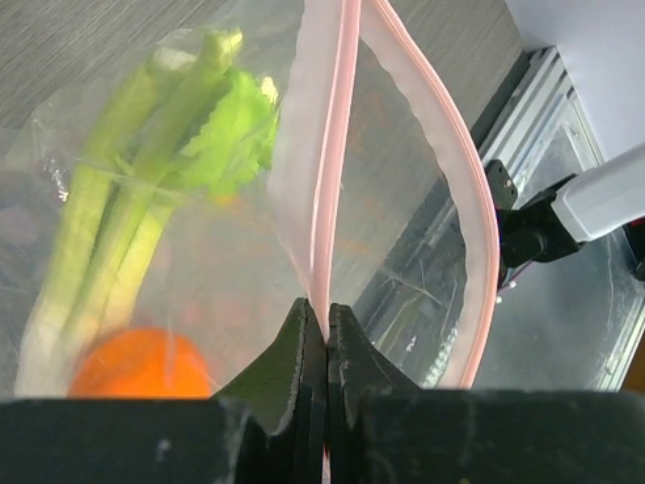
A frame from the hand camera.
distance from camera to pixel 428,287, in inches? Number only.
23.3
how far apart pixel 640,384 and pixel 549,231
Give it in inches. Number only.
39.9
How far into the scene is pixel 371,231, counting from the camera, in inches? Number only.
21.2
I need to know which of pixel 640,384 and pixel 126,41 is farther from the camera.
pixel 640,384
Say the depth of pixel 127,46. Give it in inches. Number only.
15.0
Tell me the distance between the camera and pixel 81,331. Give it in inches. Number only.
14.6
